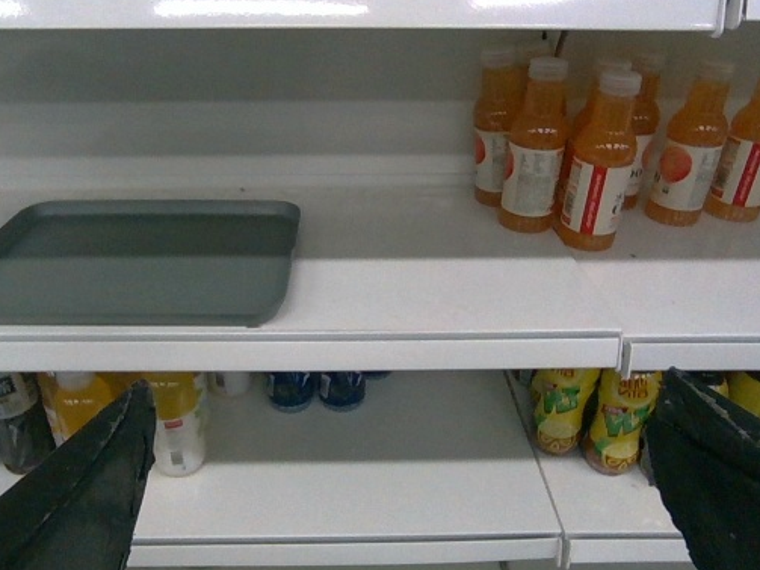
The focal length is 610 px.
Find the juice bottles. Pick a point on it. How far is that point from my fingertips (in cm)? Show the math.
Where the fingertips would meet: at (398, 394), depth: about 10.1 cm
Juice bottles: at (608, 148), depth: about 63.6 cm
Forward = object depth - fingertip depth = 63.6 - 10.1 = 53.5 cm
Right of the fingertips: about 26.9 cm
Down from the fingertips: about -13.7 cm
Distance = sqrt(forward^2 + right^2 + down^2) = sqrt(53.5^2 + 26.9^2 + (-13.7)^2) = 61.4 cm
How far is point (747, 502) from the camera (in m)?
0.079
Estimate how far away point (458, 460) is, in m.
0.797
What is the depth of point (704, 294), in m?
0.618
